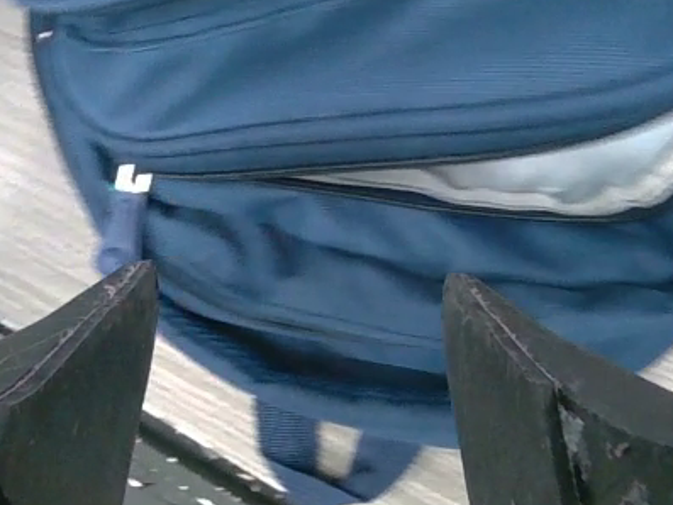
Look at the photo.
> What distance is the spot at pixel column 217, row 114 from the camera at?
0.193 meters
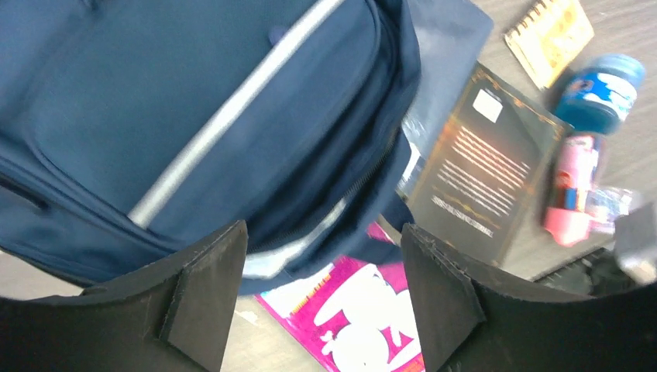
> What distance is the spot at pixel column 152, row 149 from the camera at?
0.222 meters
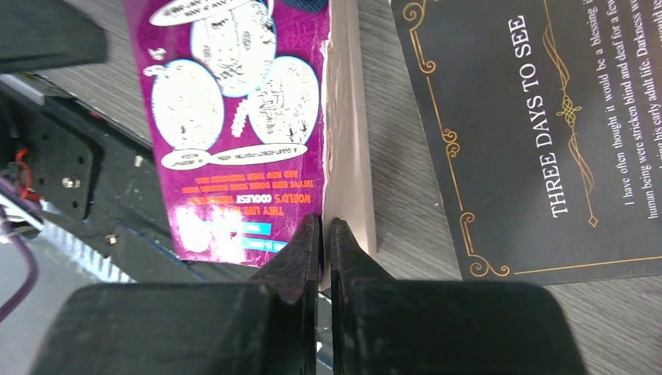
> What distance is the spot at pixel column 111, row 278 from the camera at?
0.281 meters
